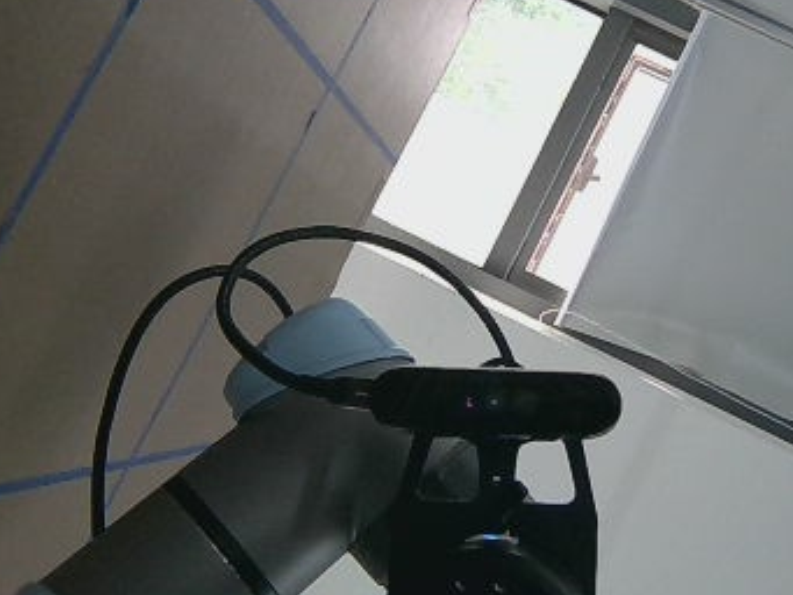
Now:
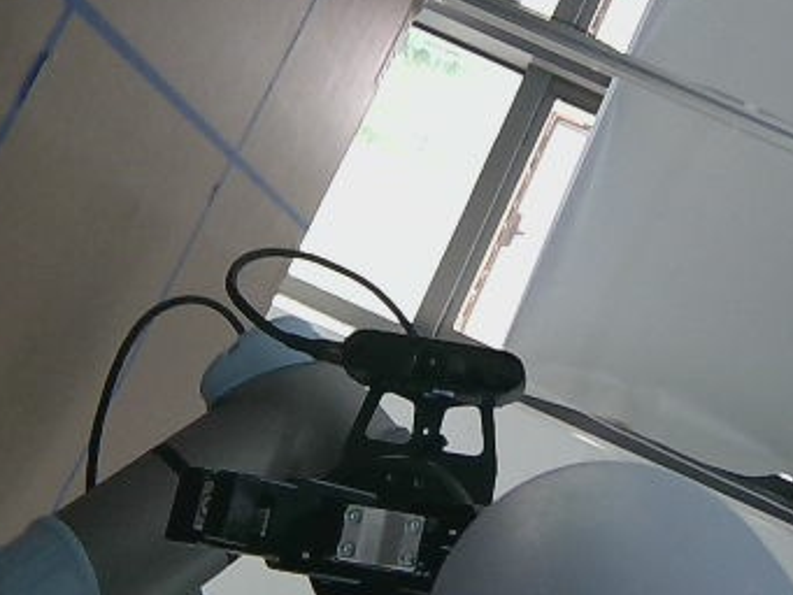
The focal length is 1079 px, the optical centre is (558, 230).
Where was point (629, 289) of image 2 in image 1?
[707, 240]
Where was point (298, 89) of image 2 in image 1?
[395, 18]
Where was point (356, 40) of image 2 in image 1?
out of view
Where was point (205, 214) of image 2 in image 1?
[301, 144]
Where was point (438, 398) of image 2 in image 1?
moved
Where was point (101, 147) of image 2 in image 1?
[205, 67]
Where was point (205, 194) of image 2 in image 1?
[302, 122]
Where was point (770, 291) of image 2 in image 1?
out of view
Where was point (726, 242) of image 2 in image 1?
out of view
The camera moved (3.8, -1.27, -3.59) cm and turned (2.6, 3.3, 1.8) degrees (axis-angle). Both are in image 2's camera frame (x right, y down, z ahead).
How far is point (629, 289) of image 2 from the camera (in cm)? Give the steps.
Same point in image 1: (707, 240)
Lens distortion: small
Without the rotation = (707, 240) rotated by (-2.6, -3.3, -1.8) degrees = (645, 285)
Shift in x = 645 - 629 = 16 px
Pixels from centre = 645 - 558 = 87 px
Depth = (focal length * move right - pixels from centre * move ahead) / shift = (1079 * 3.8 - 87 * (-3.59)) / 16 = (4100.2 - (-312.33)) / 16 = 4412.53 / 16 = 275.8 cm
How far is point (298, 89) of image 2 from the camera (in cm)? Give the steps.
Same point in image 1: (395, 18)
Lens distortion: small
Without the rotation = (395, 18) rotated by (-2.6, -3.3, -1.8) degrees = (326, 73)
Shift in x = 326 - 298 = 28 px
Pixels from centre = 326 - 558 = -232 px
Depth = (focal length * move right - pixels from centre * move ahead) / shift = (1079 * 3.8 - (-232) * (-3.59)) / 28 = (4100.2 - 832.88) / 28 = 3267.32 / 28 = 116.7 cm
